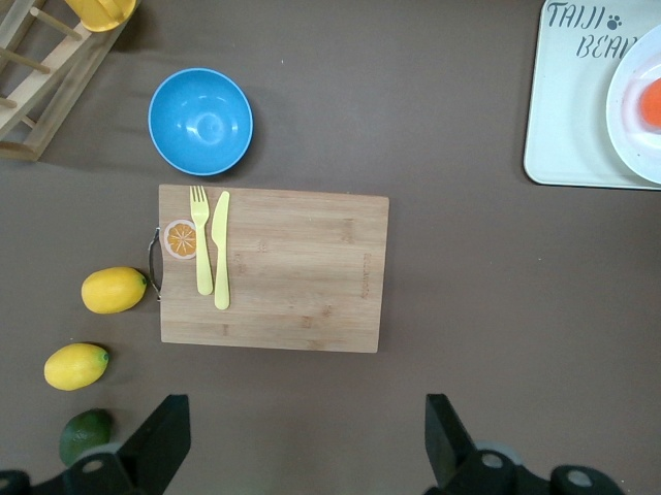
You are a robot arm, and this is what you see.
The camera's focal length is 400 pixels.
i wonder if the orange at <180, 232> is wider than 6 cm No.
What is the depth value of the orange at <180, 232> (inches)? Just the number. 22.7
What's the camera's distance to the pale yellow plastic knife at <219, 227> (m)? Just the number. 0.576
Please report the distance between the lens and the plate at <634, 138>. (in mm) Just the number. 581
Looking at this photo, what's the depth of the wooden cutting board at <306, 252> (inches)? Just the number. 23.1
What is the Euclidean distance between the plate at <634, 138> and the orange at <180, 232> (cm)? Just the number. 67.7
